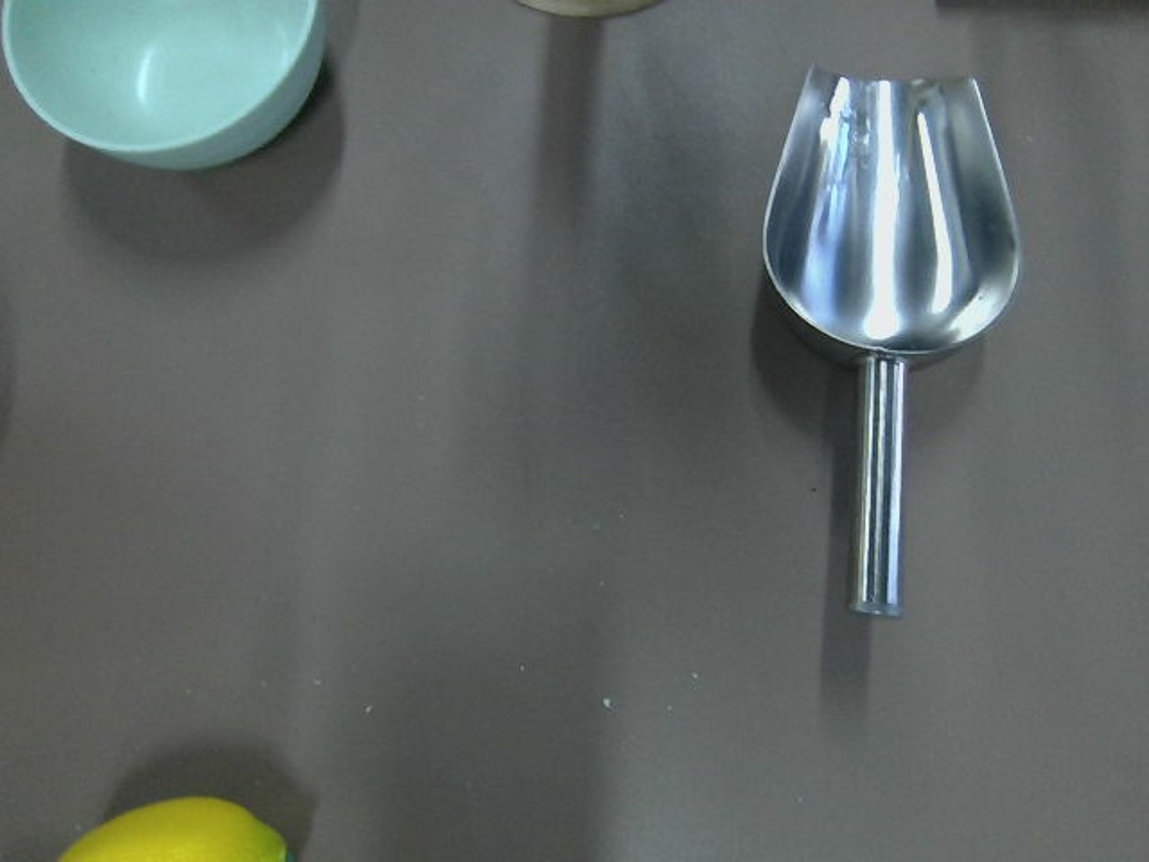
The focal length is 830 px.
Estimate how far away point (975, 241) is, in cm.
32.3
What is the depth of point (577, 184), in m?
0.374
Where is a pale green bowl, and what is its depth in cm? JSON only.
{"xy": [153, 81], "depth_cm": 38.9}
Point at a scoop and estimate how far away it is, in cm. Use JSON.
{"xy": [891, 250], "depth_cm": 33.2}
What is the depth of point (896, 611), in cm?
27.8
